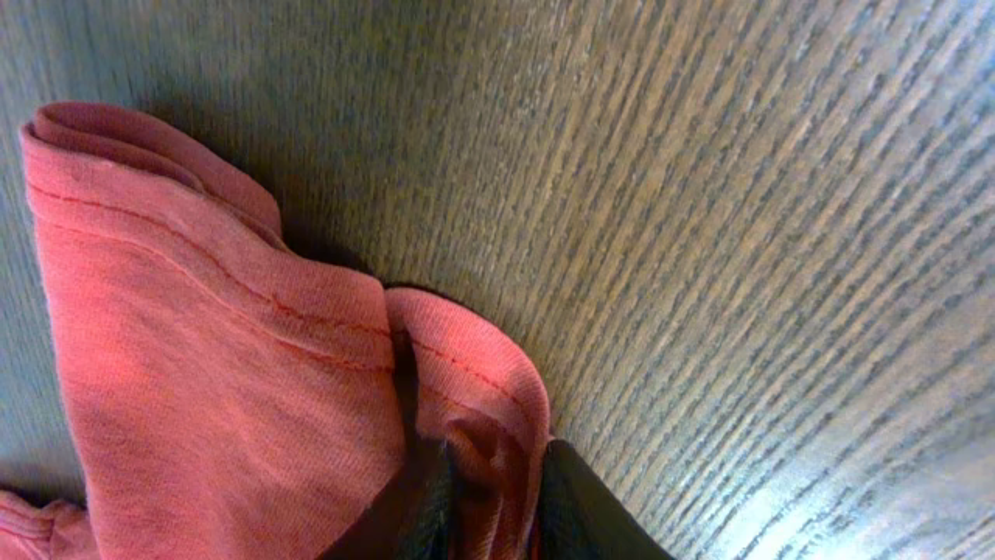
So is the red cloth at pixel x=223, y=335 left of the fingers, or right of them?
Left

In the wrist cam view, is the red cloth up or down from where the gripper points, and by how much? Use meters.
0.020 m up

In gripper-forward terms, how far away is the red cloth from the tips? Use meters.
0.013 m

